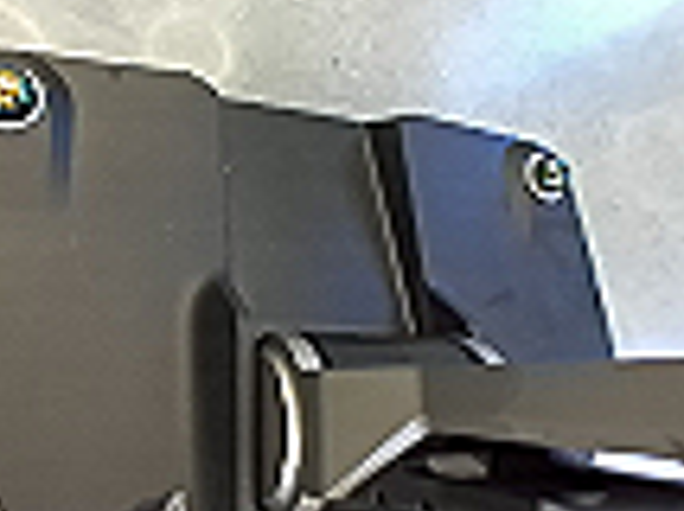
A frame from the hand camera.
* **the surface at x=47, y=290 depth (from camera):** 15 inches
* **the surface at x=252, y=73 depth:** 34 inches
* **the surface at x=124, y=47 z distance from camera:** 31 inches
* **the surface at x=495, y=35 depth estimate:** 45 inches
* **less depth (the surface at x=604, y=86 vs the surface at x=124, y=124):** The surface at x=124, y=124
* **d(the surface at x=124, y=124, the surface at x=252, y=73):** 18 inches
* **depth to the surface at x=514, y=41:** 46 inches
